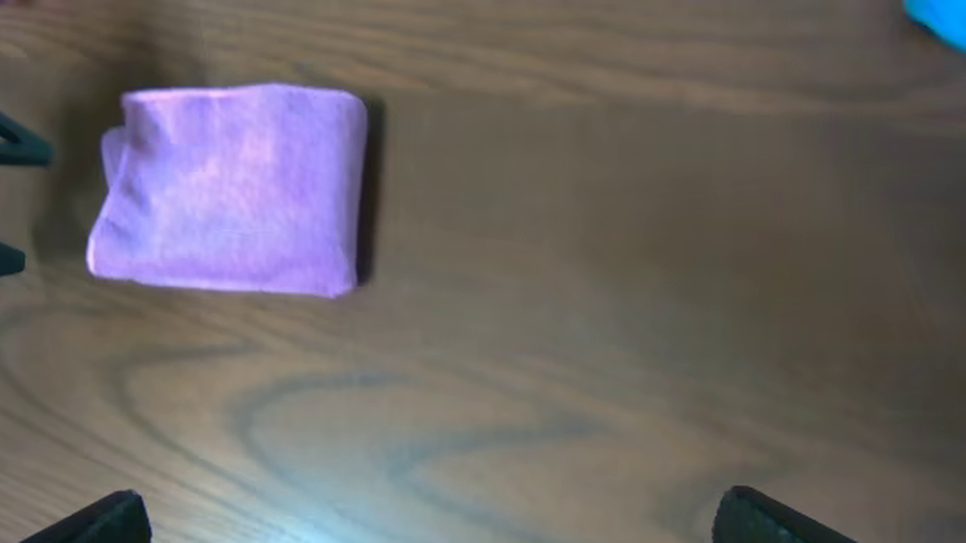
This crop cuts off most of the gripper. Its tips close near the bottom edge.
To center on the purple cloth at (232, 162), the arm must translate left.
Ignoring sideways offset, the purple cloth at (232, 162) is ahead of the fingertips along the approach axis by 27 centimetres.
